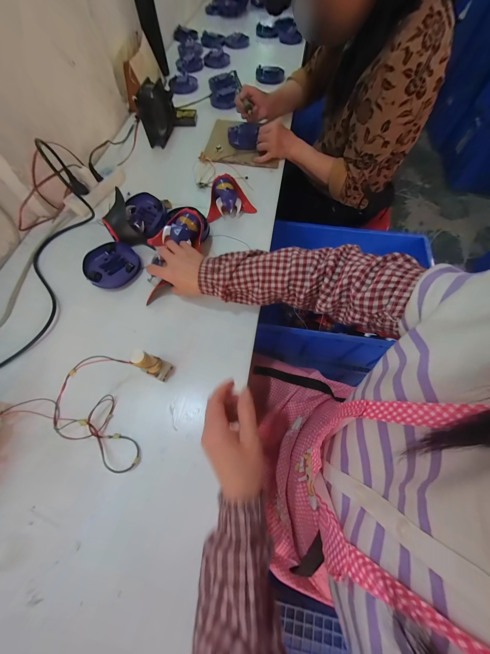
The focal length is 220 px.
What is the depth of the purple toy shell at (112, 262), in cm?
48.1
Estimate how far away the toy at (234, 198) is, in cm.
55.0
